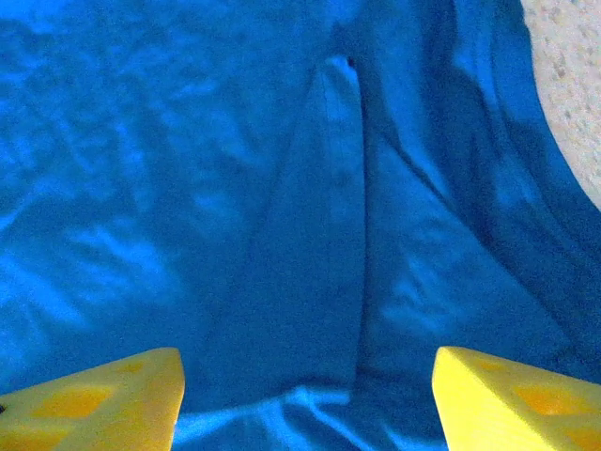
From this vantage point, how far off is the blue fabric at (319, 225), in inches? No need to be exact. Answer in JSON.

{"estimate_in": 8}

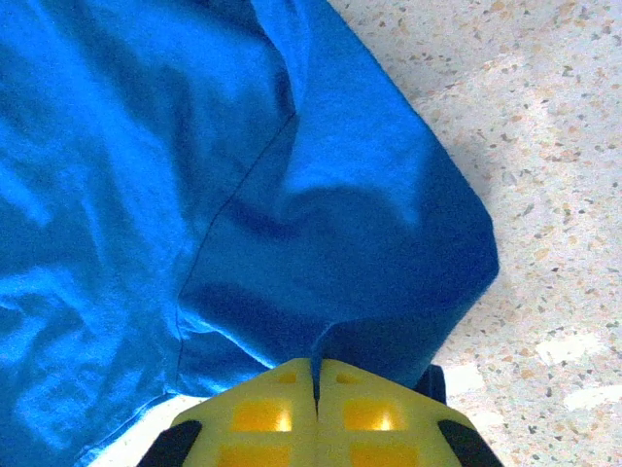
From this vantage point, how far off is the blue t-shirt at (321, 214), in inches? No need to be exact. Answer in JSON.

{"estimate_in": 6}

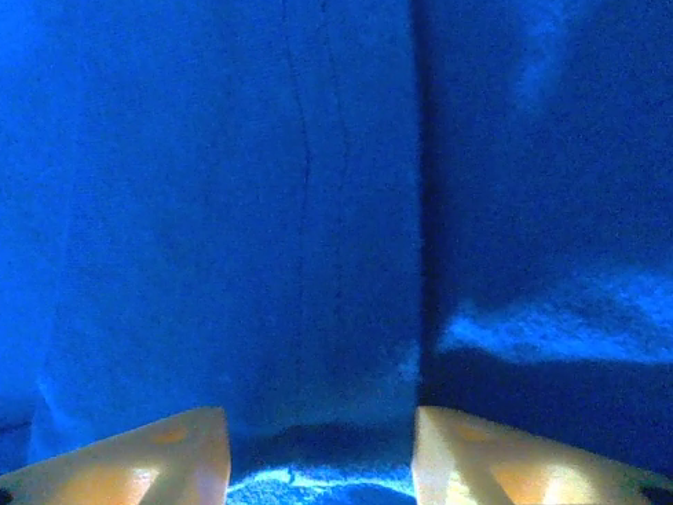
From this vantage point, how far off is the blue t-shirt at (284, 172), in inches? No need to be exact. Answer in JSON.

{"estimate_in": 4}

